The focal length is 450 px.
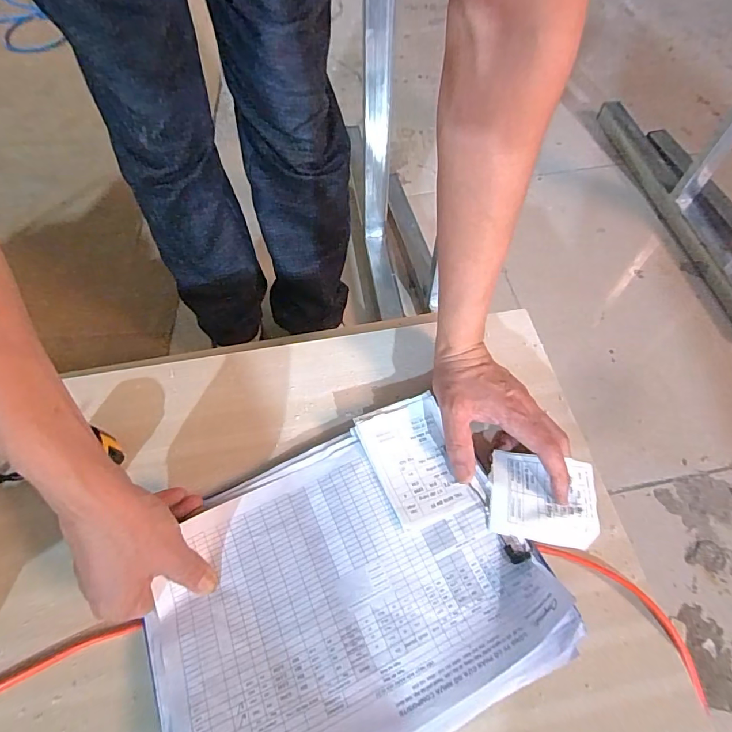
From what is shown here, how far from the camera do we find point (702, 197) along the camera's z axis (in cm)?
106.4

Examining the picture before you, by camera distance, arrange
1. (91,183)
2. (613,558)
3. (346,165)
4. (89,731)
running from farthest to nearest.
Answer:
(91,183) > (346,165) > (613,558) > (89,731)

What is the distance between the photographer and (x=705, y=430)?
2.754ft

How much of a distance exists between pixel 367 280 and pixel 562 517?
73.9 centimetres

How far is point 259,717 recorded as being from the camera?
0.312 metres

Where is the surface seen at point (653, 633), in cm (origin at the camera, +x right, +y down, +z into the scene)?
(23.3, 21.6, 36.5)

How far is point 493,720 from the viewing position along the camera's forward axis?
34.4 cm

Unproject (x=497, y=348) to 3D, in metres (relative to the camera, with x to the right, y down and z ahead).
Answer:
(0.148, -0.020, 0.507)

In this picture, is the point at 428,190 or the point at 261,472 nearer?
the point at 261,472

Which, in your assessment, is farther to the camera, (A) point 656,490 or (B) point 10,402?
(A) point 656,490

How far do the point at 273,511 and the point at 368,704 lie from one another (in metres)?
0.160

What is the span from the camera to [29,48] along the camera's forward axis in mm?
1533

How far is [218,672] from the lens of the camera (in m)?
0.330

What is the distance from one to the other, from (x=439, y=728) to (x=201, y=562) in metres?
0.212

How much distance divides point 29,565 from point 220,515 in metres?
0.171

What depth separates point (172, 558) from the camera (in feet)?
1.050

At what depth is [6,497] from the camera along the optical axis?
0.418 meters

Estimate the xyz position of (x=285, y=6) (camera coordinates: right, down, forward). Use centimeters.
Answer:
(-8.6, -38.1, 47.6)

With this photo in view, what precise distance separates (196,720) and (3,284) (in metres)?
0.309

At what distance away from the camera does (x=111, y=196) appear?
1.158 meters

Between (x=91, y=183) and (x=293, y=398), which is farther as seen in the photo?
(x=91, y=183)

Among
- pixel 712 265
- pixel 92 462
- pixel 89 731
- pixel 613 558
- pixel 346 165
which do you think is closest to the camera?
pixel 92 462

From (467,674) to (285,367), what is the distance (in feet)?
1.056
